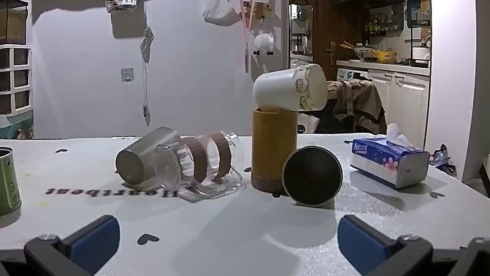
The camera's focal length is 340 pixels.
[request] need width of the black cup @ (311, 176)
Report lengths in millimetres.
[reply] 82 mm
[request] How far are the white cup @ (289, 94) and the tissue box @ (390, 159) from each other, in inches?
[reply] 7.7 in
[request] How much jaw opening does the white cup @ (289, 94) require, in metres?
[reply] 0.059 m
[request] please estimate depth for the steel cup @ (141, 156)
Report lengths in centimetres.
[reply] 50.3 cm
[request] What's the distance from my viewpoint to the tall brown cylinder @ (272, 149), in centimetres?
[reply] 49.0 cm
